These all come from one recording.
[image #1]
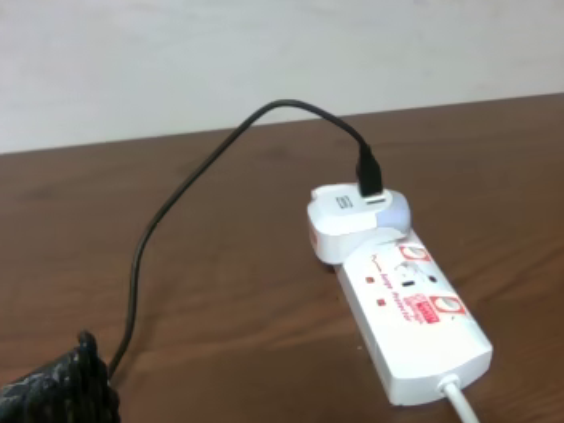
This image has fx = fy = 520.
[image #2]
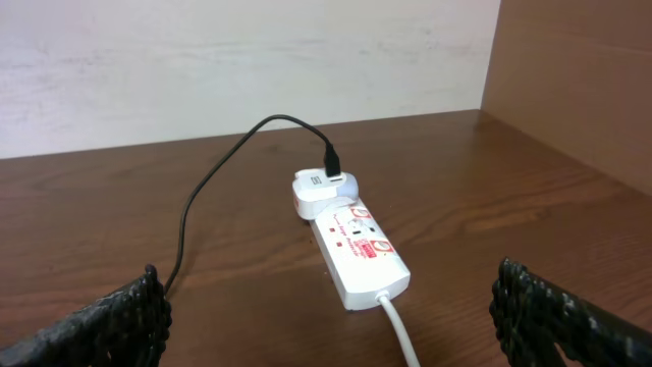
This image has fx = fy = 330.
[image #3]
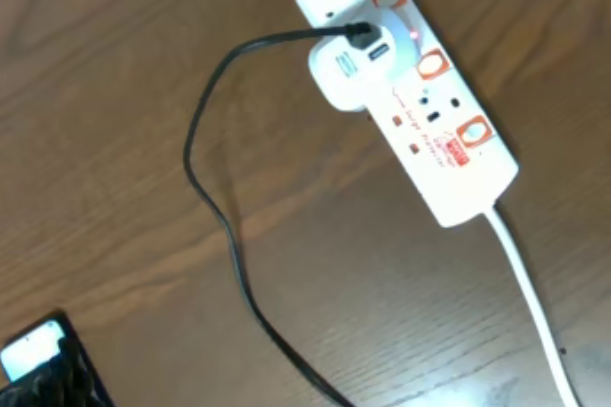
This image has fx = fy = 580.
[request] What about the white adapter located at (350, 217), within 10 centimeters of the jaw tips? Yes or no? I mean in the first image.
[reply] no
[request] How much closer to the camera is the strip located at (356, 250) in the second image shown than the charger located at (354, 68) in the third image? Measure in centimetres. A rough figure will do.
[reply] 5 centimeters
